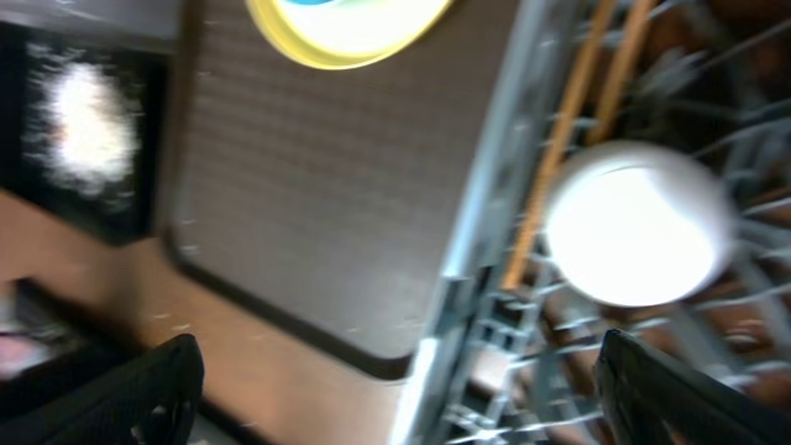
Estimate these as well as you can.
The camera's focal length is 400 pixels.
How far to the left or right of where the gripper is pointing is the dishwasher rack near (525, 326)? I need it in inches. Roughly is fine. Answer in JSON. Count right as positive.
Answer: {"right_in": 3}
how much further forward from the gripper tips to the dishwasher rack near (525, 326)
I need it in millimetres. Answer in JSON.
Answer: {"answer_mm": 130}
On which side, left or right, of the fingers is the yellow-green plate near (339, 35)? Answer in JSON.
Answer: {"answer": "left"}
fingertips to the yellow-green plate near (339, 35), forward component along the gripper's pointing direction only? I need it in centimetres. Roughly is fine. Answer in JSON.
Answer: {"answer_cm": 25}
